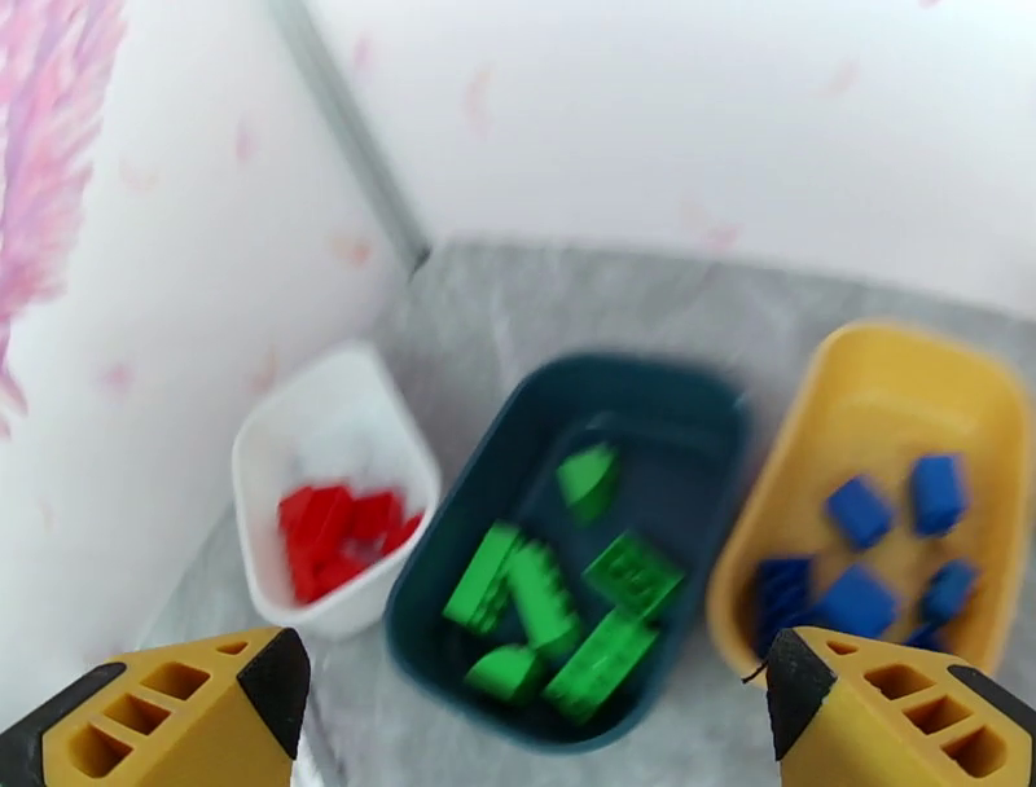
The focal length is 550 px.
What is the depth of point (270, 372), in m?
0.599
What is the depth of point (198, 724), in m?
0.052
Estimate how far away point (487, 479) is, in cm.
35.3
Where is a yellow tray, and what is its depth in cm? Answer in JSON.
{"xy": [890, 395], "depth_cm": 32.5}
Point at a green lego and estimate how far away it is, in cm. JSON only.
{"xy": [627, 572], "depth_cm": 30.8}
